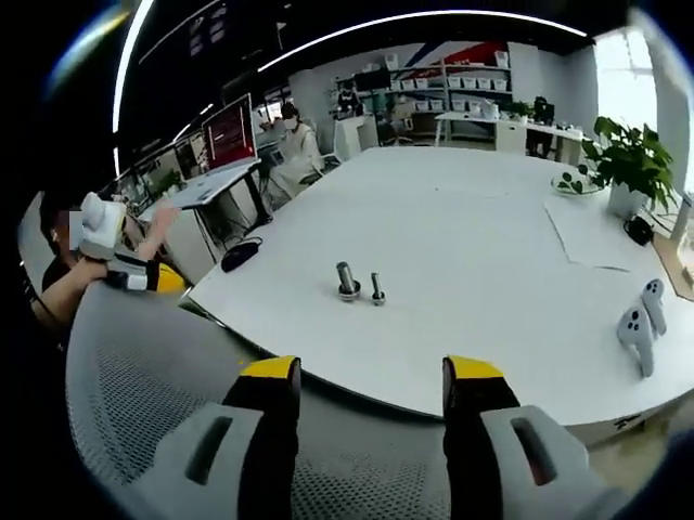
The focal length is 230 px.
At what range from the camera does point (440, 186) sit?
66.4 centimetres

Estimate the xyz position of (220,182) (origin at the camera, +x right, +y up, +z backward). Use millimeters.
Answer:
(-456, 251, -615)

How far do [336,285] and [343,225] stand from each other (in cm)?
20.8

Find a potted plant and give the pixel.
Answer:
[627,163]

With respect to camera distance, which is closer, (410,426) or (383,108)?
(410,426)

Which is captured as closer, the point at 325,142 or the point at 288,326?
the point at 288,326

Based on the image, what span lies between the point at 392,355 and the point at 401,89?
21.036 ft

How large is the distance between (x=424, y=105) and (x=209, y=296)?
607.6cm

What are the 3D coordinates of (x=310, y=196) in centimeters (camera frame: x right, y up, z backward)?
(-17.7, 22.4, -78.0)

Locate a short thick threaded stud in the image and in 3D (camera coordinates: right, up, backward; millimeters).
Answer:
[347, 282], at (-20, -35, -354)

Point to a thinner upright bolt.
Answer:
(377, 287)

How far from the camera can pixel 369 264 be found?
0.438 meters

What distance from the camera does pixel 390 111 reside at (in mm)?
4351

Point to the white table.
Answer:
(477,228)

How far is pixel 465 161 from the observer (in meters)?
0.841

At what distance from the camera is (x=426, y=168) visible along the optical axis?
2.705 ft

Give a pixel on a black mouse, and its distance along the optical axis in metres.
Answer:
(241,252), 0.523 metres

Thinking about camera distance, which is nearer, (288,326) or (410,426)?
(410,426)

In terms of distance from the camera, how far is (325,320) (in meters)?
0.350

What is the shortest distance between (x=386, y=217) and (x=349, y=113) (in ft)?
17.694

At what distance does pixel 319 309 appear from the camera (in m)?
0.371

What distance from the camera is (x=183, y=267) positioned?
194.0cm
